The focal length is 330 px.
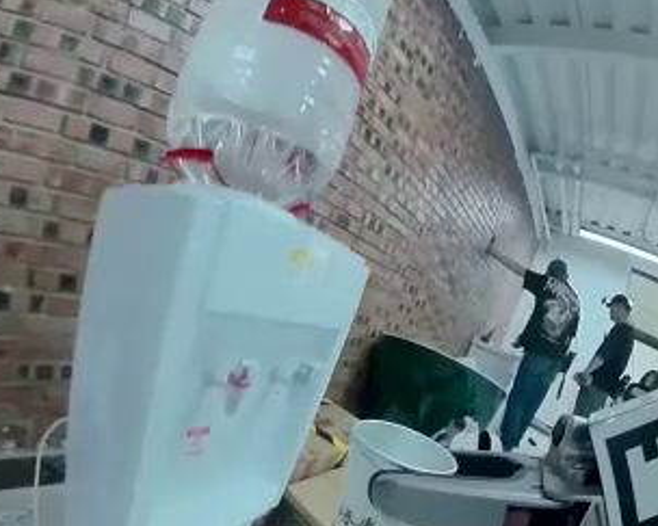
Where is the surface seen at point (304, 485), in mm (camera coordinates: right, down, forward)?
(-45, 605, 763)

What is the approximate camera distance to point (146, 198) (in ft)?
0.973

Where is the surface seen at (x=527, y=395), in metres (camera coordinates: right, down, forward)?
(1.498, 0.867, 2.198)

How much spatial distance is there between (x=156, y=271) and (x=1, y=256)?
57.9 cm

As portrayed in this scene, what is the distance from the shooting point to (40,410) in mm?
556

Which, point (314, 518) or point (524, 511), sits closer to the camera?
point (524, 511)

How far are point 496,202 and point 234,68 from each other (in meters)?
2.706

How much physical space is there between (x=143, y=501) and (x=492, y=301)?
3.587 metres

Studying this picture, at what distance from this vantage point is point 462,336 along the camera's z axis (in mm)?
2857

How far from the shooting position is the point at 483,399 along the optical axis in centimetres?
128.6

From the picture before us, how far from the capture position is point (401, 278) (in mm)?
1747

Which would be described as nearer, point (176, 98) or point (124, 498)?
point (124, 498)

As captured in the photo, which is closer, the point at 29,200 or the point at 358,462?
the point at 358,462

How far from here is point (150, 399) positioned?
236mm

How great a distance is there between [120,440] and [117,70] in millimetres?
778

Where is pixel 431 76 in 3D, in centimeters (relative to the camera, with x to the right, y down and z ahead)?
(50.2, -89.0, 157.3)

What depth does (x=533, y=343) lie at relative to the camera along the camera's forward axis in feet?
7.490

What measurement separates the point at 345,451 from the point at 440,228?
1.415 m

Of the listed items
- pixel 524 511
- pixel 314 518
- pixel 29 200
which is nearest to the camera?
pixel 524 511

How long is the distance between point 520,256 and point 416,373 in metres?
2.994

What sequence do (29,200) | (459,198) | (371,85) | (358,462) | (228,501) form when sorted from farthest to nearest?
(459,198) → (371,85) → (29,200) → (228,501) → (358,462)

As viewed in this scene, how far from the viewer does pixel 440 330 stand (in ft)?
7.810

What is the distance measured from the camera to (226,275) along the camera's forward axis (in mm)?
271
